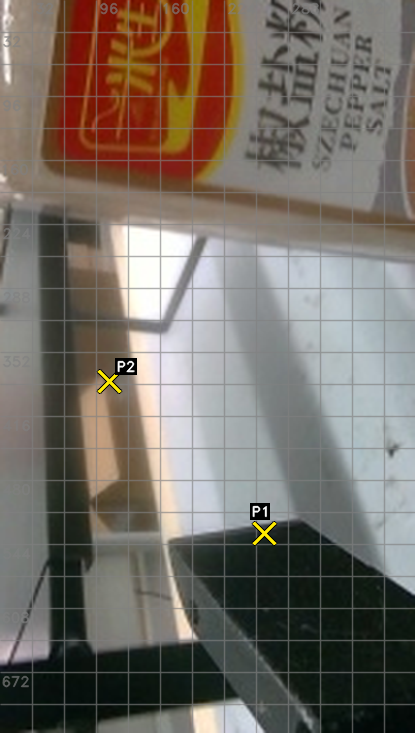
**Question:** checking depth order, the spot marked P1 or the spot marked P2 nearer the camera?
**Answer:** The spot marked P1 is in front.

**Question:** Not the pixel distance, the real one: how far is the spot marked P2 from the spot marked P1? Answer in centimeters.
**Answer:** 207.5 cm or so.

